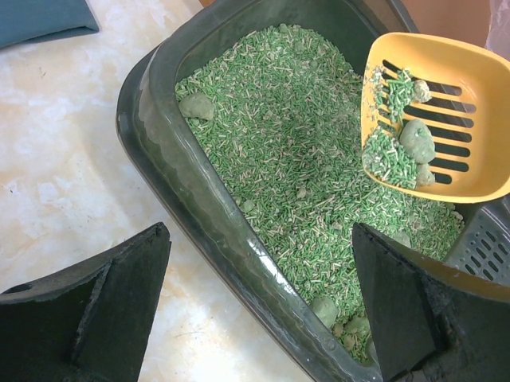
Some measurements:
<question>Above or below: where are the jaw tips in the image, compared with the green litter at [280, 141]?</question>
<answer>below</answer>
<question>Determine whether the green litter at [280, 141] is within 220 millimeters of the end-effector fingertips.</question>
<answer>yes</answer>
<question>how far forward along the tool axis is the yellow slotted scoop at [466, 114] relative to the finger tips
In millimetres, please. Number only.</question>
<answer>102</answer>
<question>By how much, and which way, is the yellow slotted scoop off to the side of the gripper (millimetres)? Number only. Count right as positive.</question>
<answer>+145</answer>
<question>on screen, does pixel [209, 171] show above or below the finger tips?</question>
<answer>above</answer>
